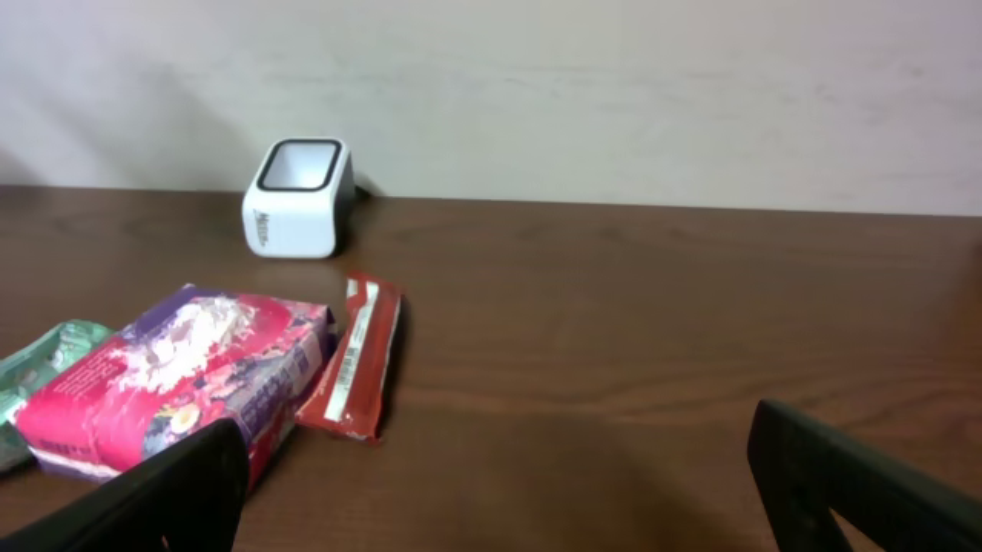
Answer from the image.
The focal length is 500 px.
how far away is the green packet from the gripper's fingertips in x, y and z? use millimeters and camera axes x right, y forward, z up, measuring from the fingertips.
(-261, 189, -19)
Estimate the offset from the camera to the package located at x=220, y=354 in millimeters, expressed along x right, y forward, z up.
(-151, 281, -46)
